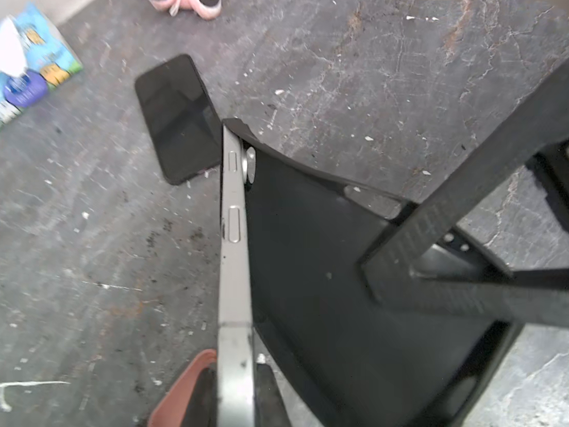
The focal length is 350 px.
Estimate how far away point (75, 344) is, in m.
0.302
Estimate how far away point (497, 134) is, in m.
0.094
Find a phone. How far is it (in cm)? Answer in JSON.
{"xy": [177, 106], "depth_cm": 38.0}
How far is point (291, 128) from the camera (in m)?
0.347
